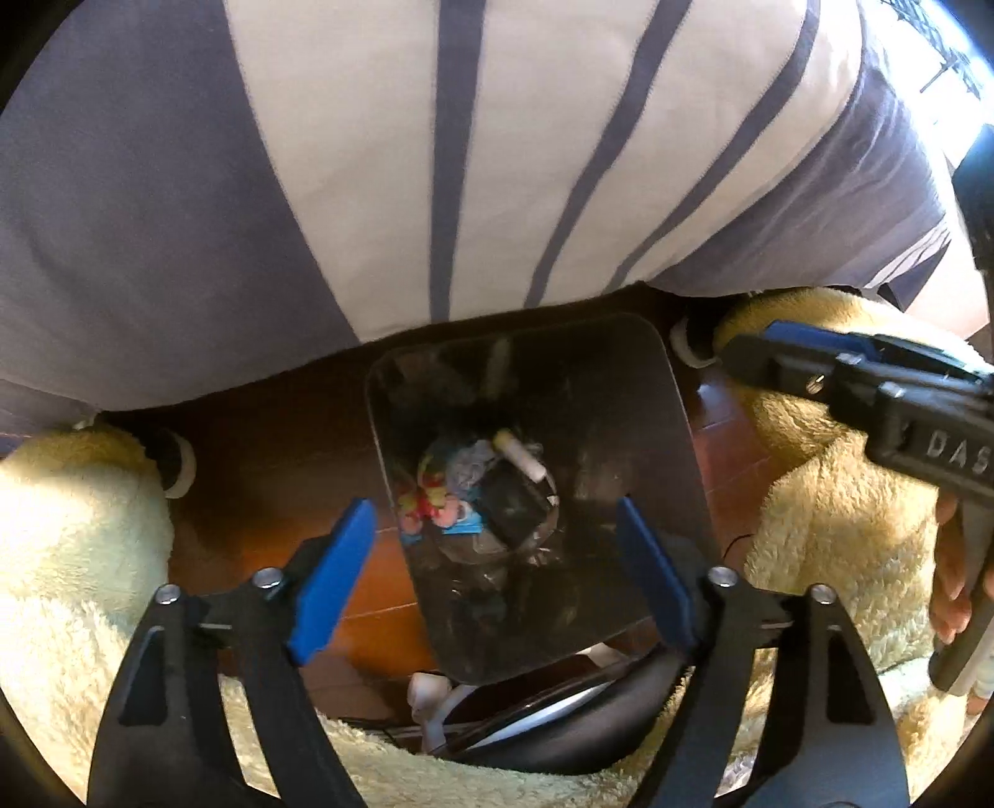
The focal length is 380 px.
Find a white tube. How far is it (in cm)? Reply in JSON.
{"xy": [521, 457], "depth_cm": 39.3}
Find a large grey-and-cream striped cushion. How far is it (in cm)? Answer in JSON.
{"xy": [434, 156], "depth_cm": 9.2}
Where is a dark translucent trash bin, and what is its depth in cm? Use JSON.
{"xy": [676, 410], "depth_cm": 25.4}
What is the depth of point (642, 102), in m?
0.08
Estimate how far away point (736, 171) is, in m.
0.11
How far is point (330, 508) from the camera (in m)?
0.38
